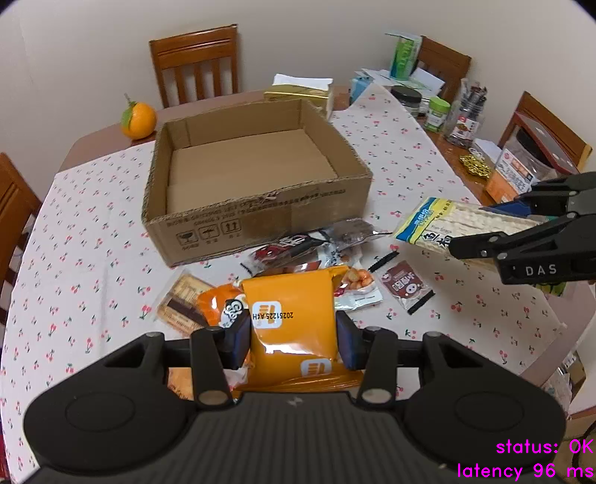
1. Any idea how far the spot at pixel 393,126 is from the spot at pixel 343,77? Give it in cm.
102.4
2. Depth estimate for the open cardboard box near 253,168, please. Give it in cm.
40.1
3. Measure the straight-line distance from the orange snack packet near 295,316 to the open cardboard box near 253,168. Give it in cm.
31.2
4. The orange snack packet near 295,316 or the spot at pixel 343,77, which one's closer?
orange snack packet near 295,316
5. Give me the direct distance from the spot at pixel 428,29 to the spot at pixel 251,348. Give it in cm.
172.3
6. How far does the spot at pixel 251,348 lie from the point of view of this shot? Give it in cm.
13.3
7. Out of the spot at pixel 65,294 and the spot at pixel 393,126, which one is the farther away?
spot at pixel 393,126
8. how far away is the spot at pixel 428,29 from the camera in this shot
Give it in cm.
102.6
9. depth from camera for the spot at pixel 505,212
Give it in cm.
18.8
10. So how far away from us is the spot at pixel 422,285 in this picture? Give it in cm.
29.7
